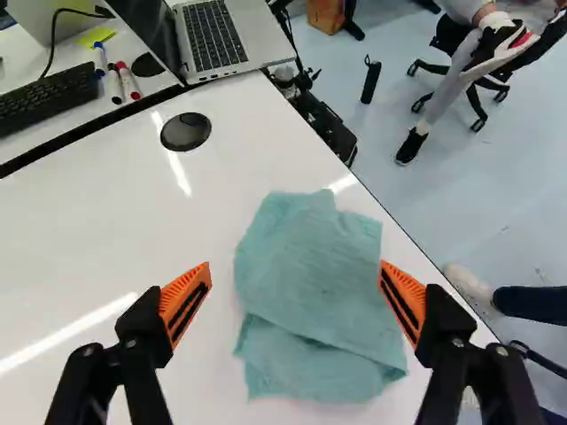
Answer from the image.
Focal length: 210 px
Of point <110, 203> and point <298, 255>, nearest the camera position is point <298, 255>.
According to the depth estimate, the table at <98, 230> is 30 cm from the camera.
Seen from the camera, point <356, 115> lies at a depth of 145 cm.
